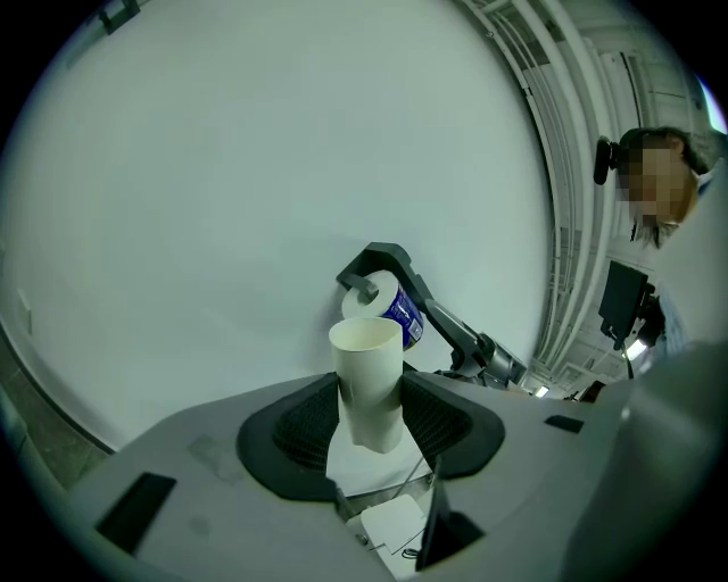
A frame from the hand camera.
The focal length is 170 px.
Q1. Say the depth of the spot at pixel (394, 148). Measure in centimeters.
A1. approximately 28.7 cm

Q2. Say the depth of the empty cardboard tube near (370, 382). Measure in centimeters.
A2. approximately 9.6 cm

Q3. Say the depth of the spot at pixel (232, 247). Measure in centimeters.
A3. approximately 21.7 cm

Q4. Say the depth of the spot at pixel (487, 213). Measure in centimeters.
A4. approximately 48.1 cm

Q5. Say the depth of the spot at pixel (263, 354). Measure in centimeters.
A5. approximately 27.8 cm

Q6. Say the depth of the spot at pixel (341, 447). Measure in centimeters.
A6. approximately 44.4 cm

